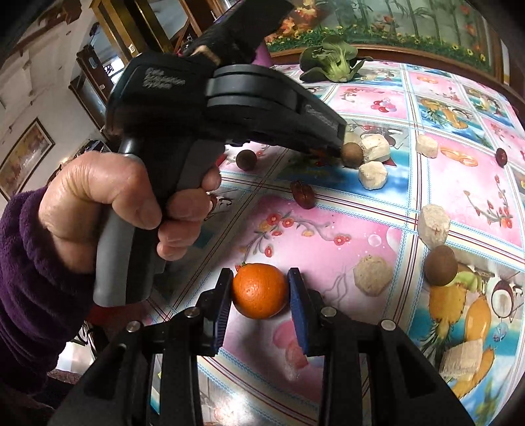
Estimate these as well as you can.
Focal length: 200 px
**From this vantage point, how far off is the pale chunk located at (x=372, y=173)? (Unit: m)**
Roughly 0.141 metres from the viewpoint.

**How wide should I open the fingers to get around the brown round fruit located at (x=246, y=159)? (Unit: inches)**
roughly 0.9 inches

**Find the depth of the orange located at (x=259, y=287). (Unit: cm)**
10.2 centimetres.

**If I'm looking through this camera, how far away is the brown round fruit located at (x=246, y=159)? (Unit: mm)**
I'd say 206 millimetres.

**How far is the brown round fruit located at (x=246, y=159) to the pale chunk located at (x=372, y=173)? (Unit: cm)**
About 12.6 centimetres, straight-line.

